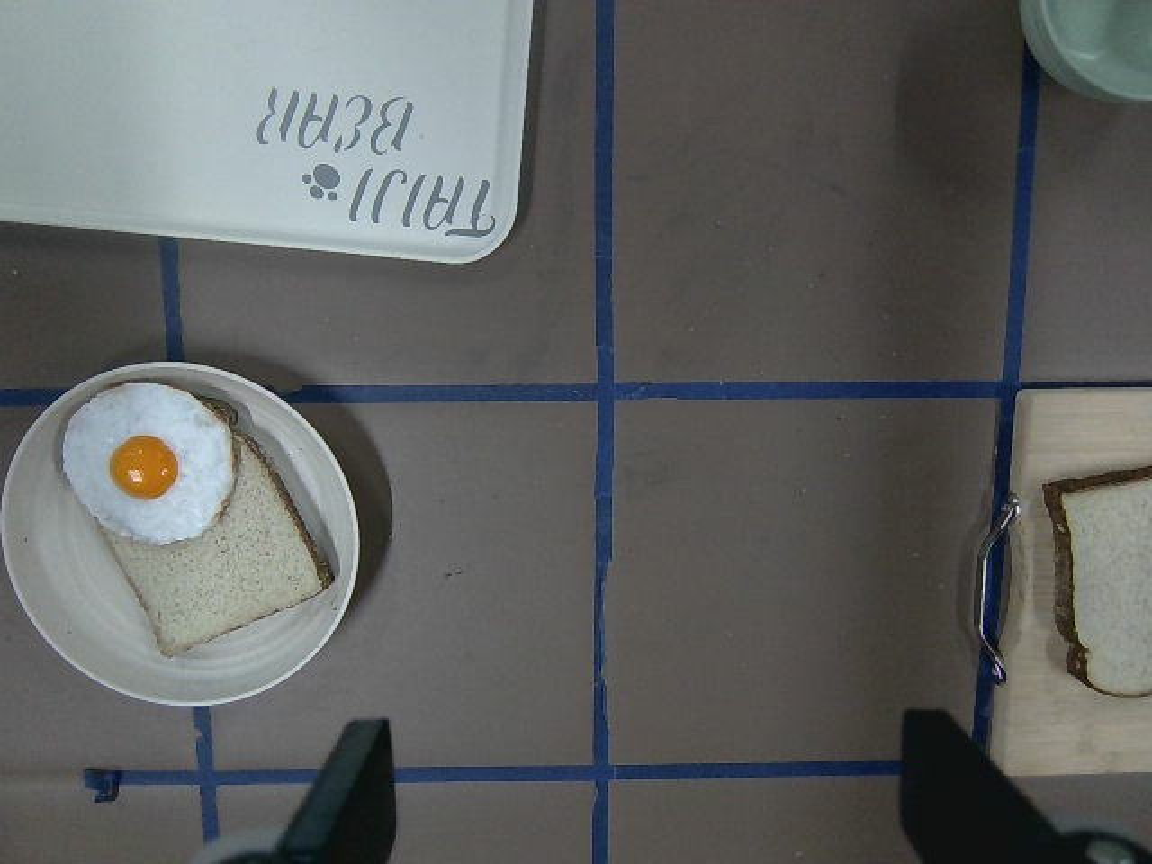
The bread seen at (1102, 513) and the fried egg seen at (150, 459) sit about 534 mm from each other.
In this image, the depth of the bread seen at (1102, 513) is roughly 480 mm.
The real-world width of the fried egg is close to 94 mm.
